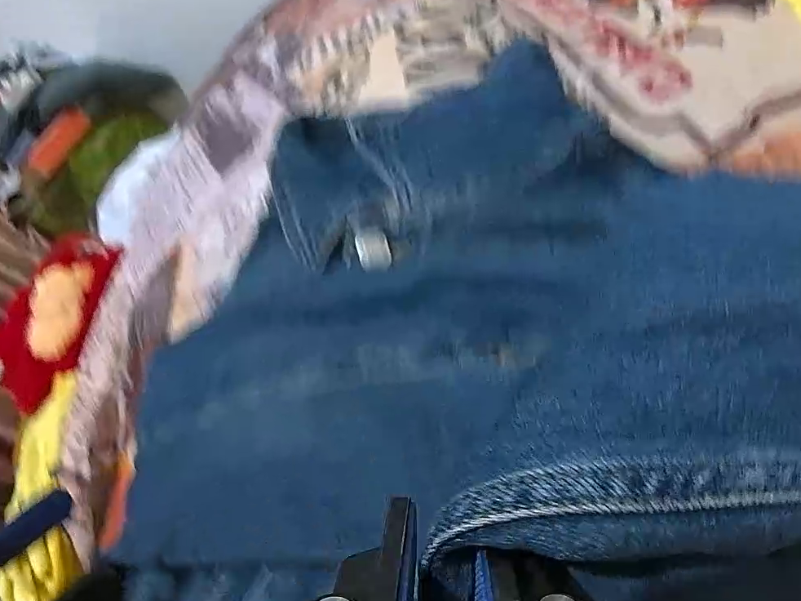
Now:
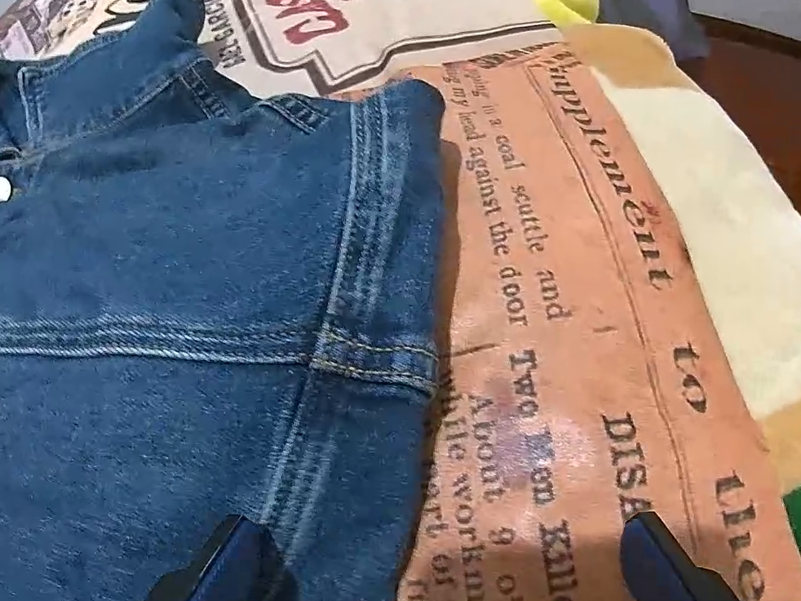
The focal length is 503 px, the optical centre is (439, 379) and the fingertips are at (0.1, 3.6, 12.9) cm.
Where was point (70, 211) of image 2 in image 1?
[509, 281]
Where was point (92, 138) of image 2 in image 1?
[496, 200]
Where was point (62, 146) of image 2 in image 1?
[455, 207]
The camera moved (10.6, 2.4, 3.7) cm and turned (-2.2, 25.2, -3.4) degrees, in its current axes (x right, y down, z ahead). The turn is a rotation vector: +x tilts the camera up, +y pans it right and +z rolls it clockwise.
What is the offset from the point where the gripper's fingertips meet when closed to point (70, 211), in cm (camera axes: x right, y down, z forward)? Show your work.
Same point in image 1: (509, 281)
Lens distortion: too large to triangulate
Estimated depth ~ 17.6 cm
Right of the camera ~ -17.0 cm
Down from the camera ~ -7.7 cm
Offset = (right, down, depth) - fingertips = (-17.0, -7.7, 17.6) - (0.1, 3.6, 12.9) = (-17.1, -11.3, 4.7) cm
If I closed now, would that point be between the fingertips? no
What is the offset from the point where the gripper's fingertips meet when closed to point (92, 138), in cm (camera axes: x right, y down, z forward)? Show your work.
Same point in image 1: (496, 200)
Lens distortion: too large to triangulate
Estimated depth ~ 18.7 cm
Right of the camera ~ -17.5 cm
Down from the camera ~ -12.1 cm
Offset = (right, down, depth) - fingertips = (-17.5, -12.1, 18.7) - (0.1, 3.6, 12.9) = (-17.6, -15.7, 5.8) cm
If I closed now, would that point be between the fingertips? no
